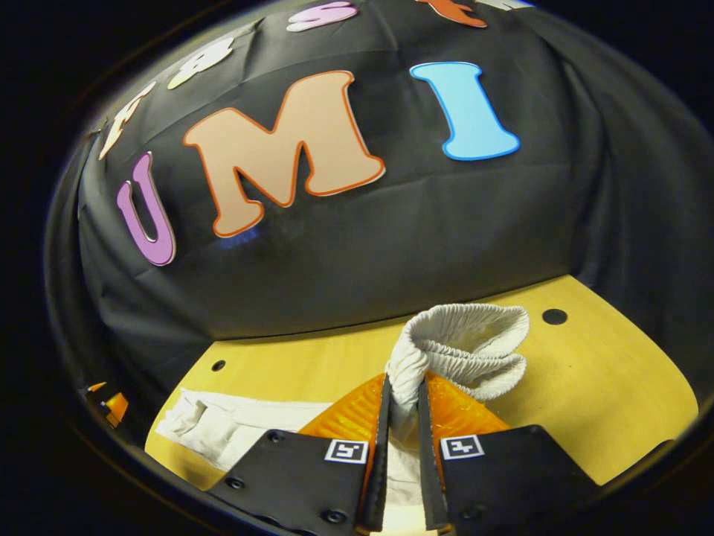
The range from the camera to the point at <491, 112> is 33.6 cm.
The segment joining the point at <514, 377> and the point at <222, 179> has a length of 59.7 cm.
The 3D distance between the point at <242, 366> and the point at <260, 122> comes to 63.3 cm.
The camera sees the point at <260, 122> at a depth of 37.1 cm.
As far as I can tell, the point at <270, 367> is 49.4 cm from the camera.
Checking the point at <222, 179> against the point at <242, 366>, the farther from the camera turns out to be the point at <242, 366>.
